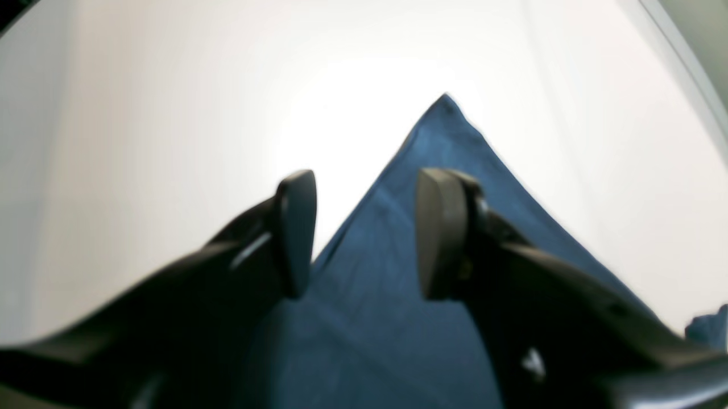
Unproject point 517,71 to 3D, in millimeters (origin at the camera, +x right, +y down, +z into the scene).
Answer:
(160, -147, 333)

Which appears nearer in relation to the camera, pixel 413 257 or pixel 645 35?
pixel 413 257

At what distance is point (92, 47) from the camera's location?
0.201 meters

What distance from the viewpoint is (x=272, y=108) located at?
23.4 centimetres

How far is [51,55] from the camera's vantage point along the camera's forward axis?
0.192 metres

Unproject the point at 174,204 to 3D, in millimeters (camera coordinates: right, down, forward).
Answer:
(-126, -2, 199)

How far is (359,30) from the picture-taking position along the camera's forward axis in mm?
275

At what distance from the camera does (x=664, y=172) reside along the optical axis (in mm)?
390

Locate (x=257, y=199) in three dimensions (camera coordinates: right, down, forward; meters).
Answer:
(-0.079, -0.006, 0.218)

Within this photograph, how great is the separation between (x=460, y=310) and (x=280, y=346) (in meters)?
0.143

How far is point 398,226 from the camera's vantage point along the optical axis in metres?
0.249

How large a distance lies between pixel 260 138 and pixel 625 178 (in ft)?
1.324

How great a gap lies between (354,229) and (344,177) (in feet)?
0.136

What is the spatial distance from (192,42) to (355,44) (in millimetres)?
128

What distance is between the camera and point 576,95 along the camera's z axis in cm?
36.0

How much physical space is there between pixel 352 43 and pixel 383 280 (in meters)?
0.204

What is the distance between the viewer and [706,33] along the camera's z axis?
0.469 meters

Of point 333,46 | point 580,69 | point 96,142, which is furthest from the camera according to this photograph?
point 580,69

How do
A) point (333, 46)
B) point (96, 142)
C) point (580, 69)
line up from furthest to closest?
point (580, 69), point (333, 46), point (96, 142)

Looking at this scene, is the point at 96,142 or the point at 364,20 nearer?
the point at 96,142

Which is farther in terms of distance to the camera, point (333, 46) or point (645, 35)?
point (645, 35)

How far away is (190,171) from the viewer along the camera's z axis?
206 millimetres

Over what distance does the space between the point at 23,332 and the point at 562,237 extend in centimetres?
40.9
